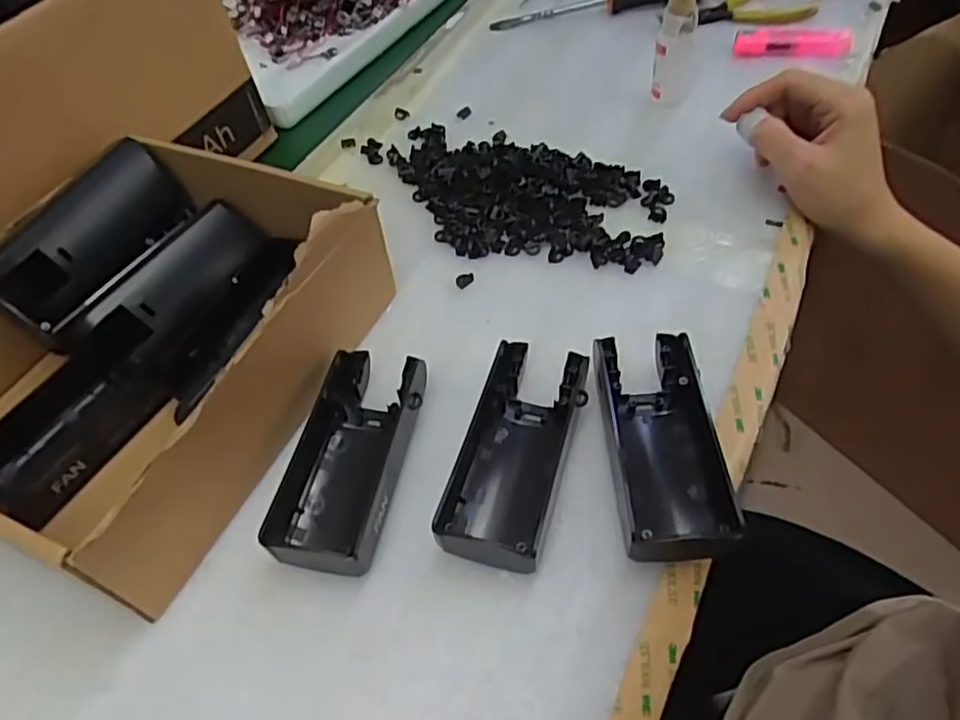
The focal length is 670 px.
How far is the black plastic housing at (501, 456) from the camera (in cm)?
30.6
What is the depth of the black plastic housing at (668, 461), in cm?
30.0
